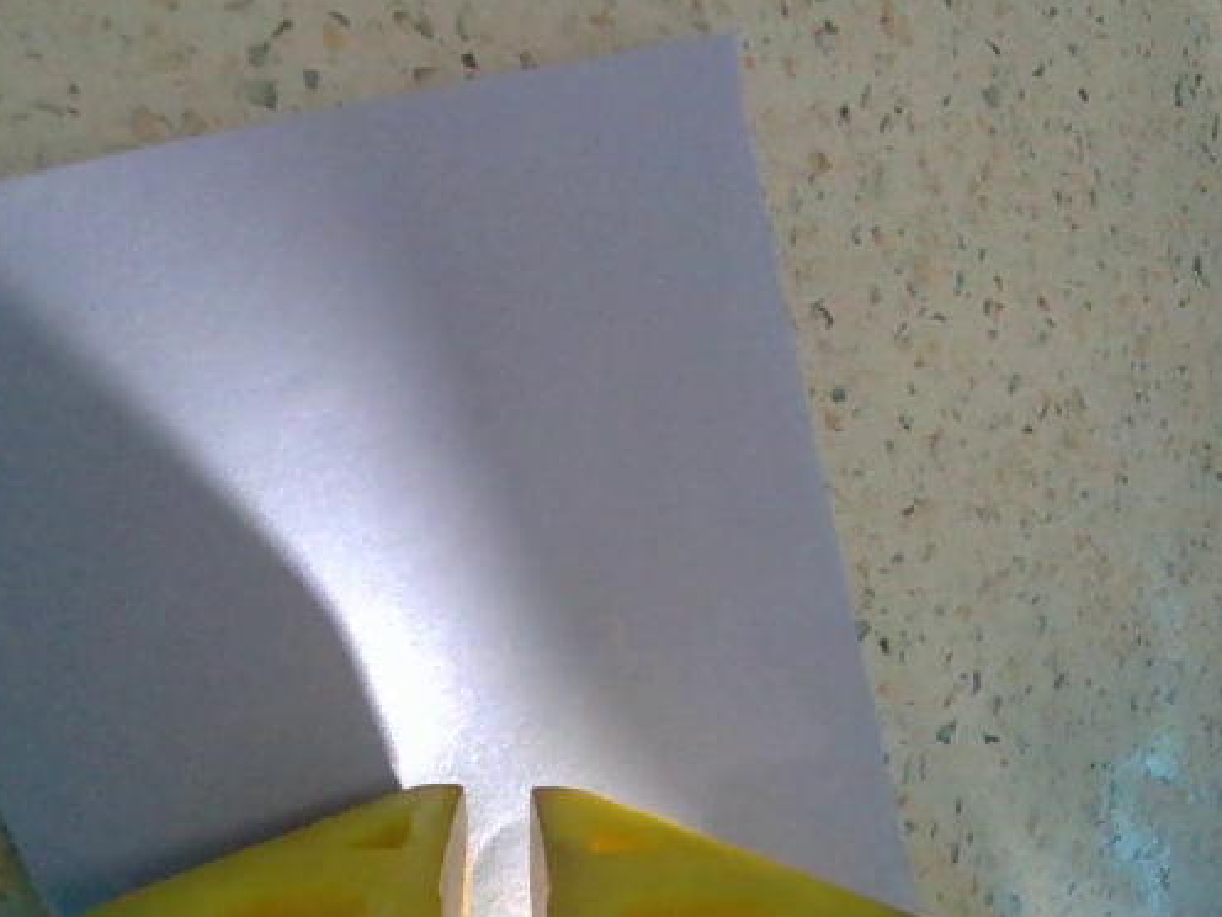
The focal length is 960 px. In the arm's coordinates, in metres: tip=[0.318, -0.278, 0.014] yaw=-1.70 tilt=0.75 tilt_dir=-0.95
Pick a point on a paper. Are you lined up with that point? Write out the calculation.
Paper: pixel (309, 462)
Spot straight below the gripper: (483, 833)
Gap right in the picture ≈ -0.020 m
Gap up in the picture ≈ 0.037 m
Picture right, in the arm's axes = (cos(yaw), sin(yaw)) = (cos(-1.70), sin(-1.70)) = (-0.129, -0.992)
Picture up, in the arm's axes = (-sin(yaw), cos(yaw)) = (0.992, -0.129)
Move = gap right · picture right + gap up · picture up = -0.020 · (-0.129, -0.992) + 0.037 · (0.992, -0.129) = (0.039, 0.015) m
Goal = tip + move = (0.318, -0.278) + (0.039, 0.015) = (0.357, -0.263) m
Distance to move = √(0.039² + 0.015²) = 0.042 m
Lined up (within 0.02 m)? 0.042 ≥ 0.02, so no
